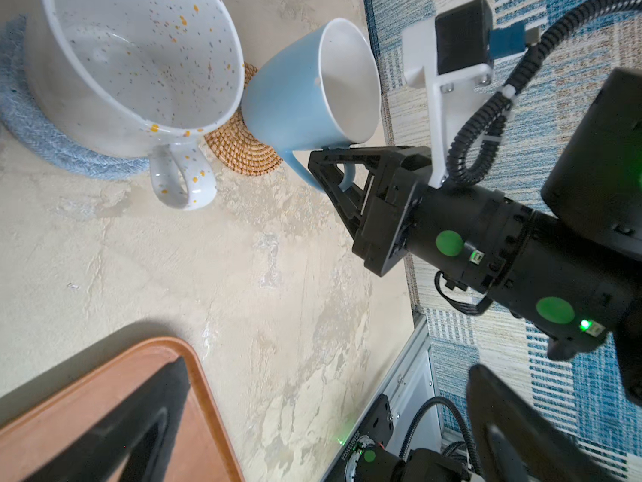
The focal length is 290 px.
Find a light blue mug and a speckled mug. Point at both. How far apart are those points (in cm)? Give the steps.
Light blue mug: pixel (312, 96), depth ~ 19.4 cm
Speckled mug: pixel (134, 67), depth ~ 21.0 cm
Difference across the image ~ 13.2 cm
Depth difference = 21.0 - 19.4 = 1.6 cm
Distance = sqrt(difference across the image**2 + depth difference**2) = sqrt(13.2**2 + 1.6**2) = 13.3 cm
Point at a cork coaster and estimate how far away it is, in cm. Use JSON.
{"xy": [243, 153], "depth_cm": 28.4}
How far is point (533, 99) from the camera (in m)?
0.43
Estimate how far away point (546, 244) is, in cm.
14.8
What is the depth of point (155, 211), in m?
0.23
